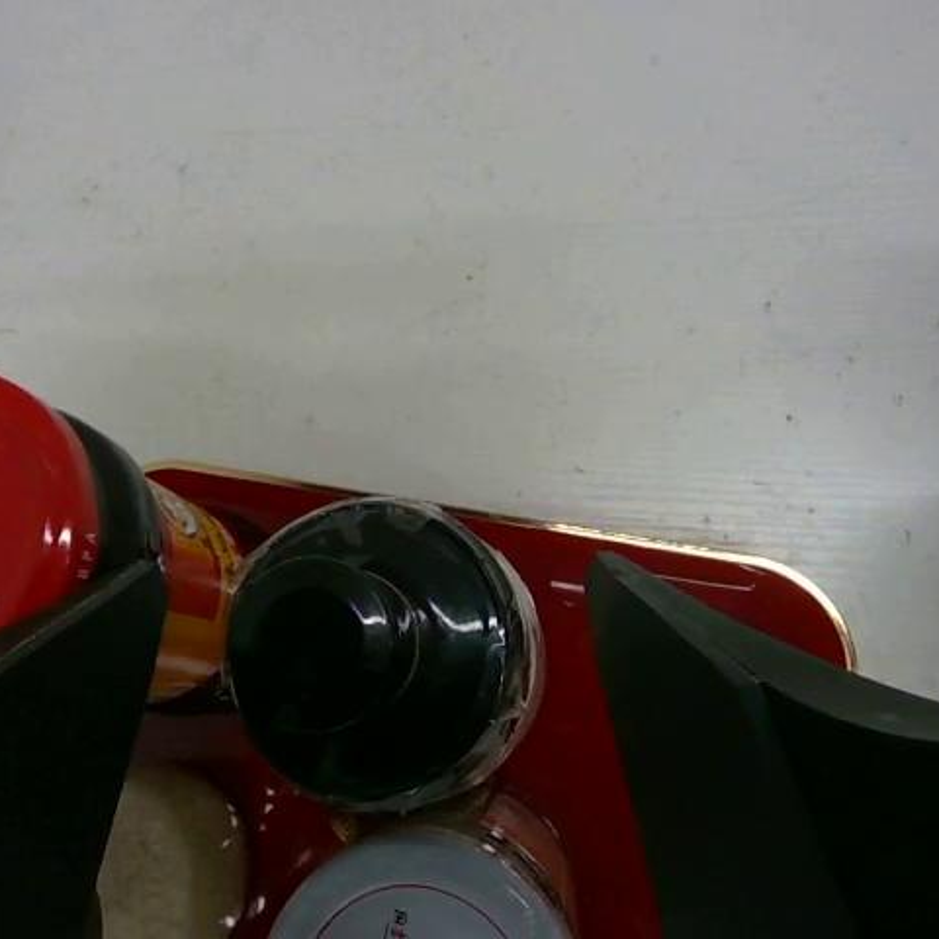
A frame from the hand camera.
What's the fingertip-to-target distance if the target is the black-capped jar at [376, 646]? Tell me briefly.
1.8 centimetres from the fingertips.
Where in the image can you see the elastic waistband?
I can't spot any elastic waistband.
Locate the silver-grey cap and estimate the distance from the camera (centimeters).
[415, 910], 14.0 centimetres
